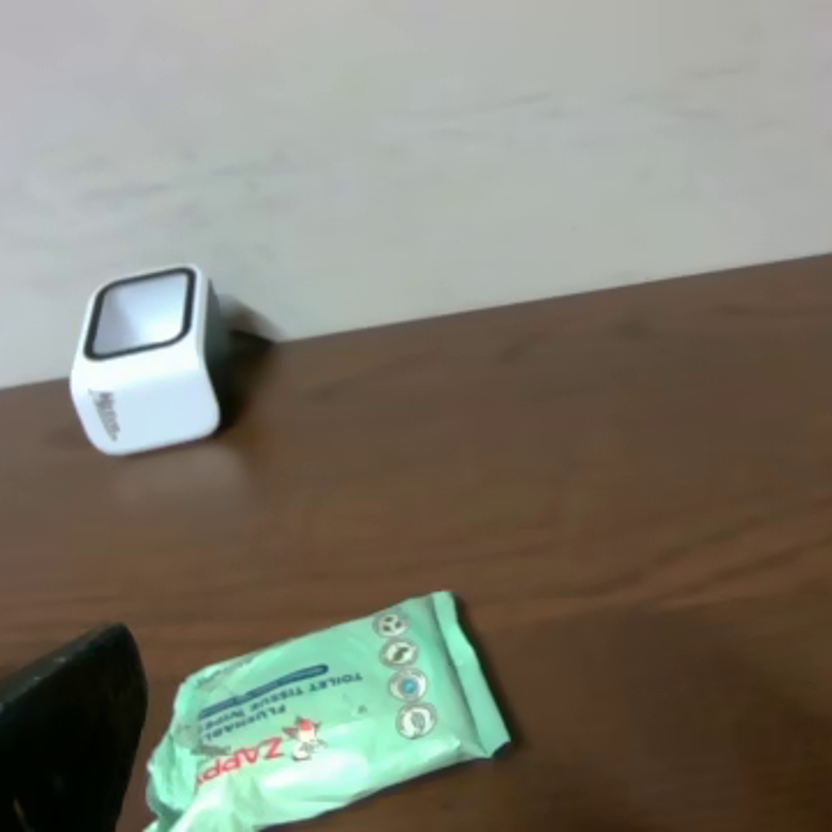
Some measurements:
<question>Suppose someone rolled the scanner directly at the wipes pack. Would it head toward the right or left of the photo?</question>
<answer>right</answer>
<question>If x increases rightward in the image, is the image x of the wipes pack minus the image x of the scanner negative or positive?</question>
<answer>positive</answer>
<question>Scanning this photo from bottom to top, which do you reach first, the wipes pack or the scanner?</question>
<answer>the wipes pack</answer>
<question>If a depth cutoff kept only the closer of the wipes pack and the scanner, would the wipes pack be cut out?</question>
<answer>no</answer>
